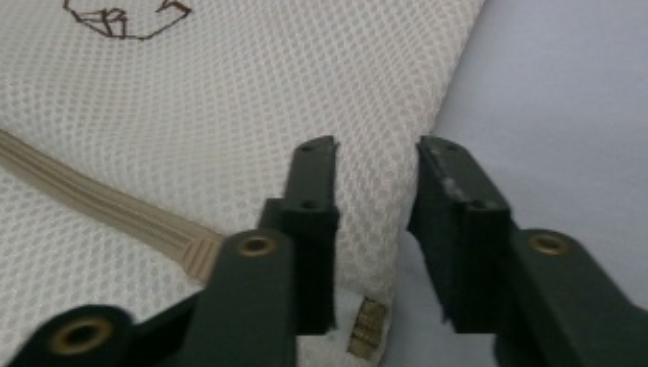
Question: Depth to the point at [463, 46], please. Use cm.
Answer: Around 14.1 cm.

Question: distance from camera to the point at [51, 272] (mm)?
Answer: I'd say 122 mm.

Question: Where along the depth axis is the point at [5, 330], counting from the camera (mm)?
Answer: The camera is 111 mm from the point at [5, 330].

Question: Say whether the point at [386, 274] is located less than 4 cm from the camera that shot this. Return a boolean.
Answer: False

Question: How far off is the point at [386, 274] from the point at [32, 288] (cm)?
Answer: My estimate is 9.0 cm.

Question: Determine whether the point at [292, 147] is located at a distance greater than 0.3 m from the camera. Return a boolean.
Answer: False

